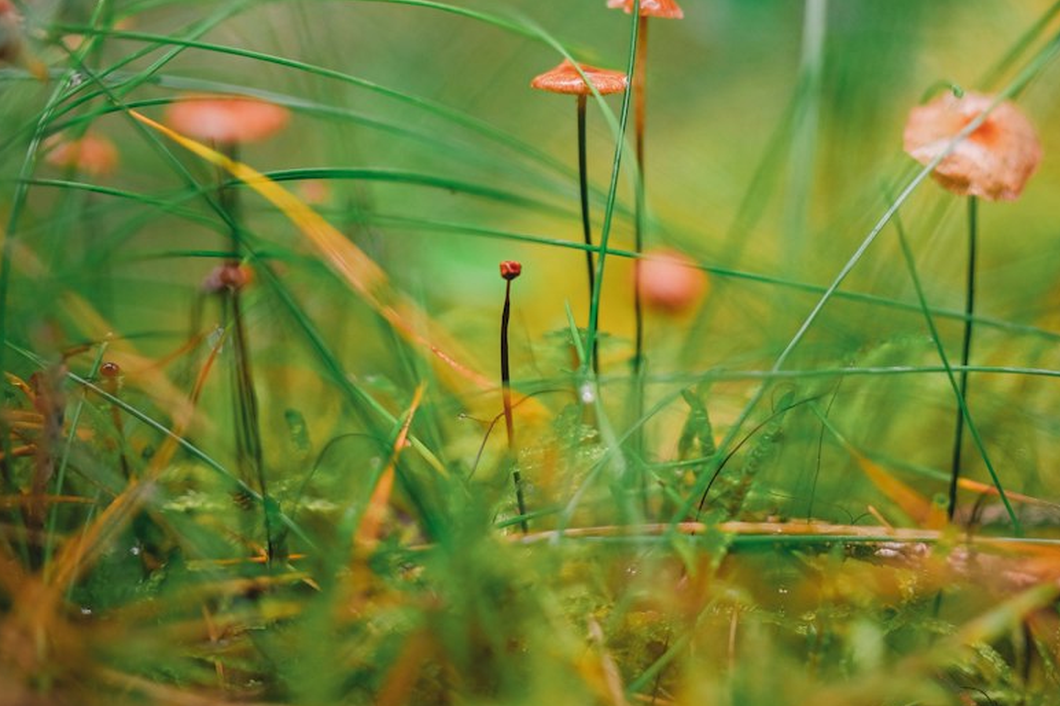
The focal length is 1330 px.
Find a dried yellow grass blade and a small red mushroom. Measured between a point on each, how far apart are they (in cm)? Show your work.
Dried yellow grass blade: pixel (331, 253), depth ≈ 12.6 cm
Small red mushroom: pixel (646, 14), depth ≈ 12.2 cm
Gap in the image plane ≈ 3.7 cm
Depth gap = 12.6 - 12.2 = 0.4 cm
Distance = √(gap in the image plane² + depth gap²) = √(3.7² + 0.4²) = 3.7 cm
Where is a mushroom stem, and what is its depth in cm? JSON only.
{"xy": [245, 372], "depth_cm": 11.5}
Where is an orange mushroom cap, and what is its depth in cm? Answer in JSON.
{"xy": [975, 150], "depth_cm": 11.9}
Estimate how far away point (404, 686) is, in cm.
9.6
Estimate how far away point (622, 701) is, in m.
0.097
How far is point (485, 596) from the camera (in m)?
0.098
